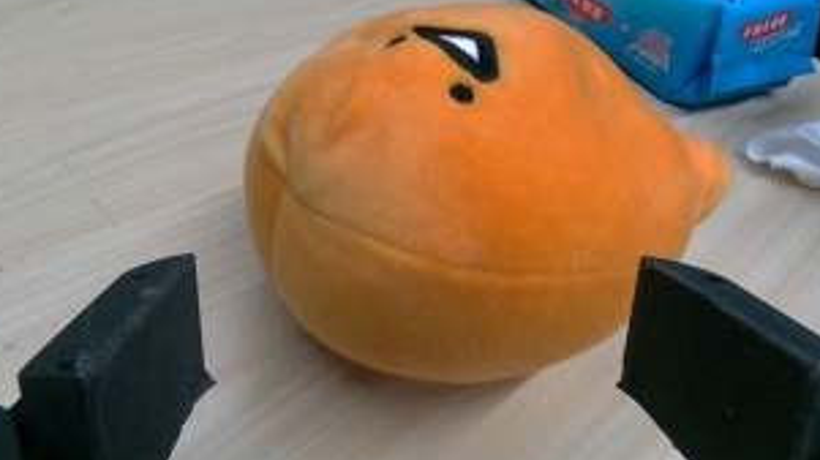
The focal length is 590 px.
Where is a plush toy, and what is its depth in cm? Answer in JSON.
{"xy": [472, 175], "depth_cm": 13.1}
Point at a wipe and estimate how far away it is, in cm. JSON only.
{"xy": [696, 23], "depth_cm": 34.1}
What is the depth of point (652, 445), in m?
0.201
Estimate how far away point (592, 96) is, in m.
0.151
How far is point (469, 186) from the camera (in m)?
0.130
